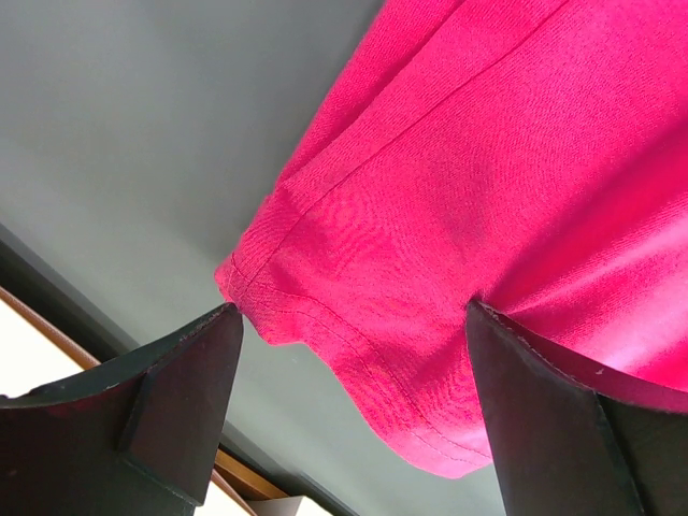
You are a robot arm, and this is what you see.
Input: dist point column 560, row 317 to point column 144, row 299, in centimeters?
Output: About 17.5 cm apart.
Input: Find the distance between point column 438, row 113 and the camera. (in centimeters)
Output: Point column 438, row 113 sits about 10.6 cm away.
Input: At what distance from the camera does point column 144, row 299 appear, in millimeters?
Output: 197 mm, roughly.
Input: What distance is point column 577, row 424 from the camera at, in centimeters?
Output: About 7.4 cm.
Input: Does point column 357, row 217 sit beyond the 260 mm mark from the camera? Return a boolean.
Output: False
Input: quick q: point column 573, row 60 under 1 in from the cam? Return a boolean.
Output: False
